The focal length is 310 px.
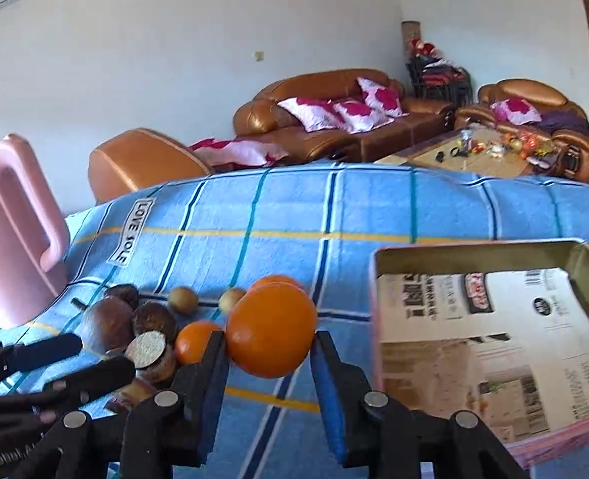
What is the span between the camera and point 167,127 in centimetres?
207.5

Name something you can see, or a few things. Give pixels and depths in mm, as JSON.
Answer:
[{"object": "open pink box", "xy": [511, 346], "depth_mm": 169}]

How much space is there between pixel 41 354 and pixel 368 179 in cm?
30.9

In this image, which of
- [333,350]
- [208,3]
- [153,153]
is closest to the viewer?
[333,350]

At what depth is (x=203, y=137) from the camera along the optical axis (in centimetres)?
228.3

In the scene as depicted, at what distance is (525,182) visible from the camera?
25.2cm

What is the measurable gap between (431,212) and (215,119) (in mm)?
2367

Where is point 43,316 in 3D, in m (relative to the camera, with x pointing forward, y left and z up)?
(0.263, 0.288, -0.085)

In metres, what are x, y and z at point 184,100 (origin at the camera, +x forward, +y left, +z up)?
(2.081, 0.810, 1.068)

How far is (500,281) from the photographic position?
0.212 m

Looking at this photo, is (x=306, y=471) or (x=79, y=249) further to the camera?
(x=79, y=249)

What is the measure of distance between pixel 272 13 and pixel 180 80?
3.591 ft

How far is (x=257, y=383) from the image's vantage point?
18.4 centimetres

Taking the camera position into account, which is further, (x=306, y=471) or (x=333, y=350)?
(x=306, y=471)

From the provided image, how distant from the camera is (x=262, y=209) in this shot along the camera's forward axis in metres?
0.310

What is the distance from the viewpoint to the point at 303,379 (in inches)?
7.20

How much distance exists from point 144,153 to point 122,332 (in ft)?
3.269

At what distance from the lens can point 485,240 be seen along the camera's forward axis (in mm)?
235
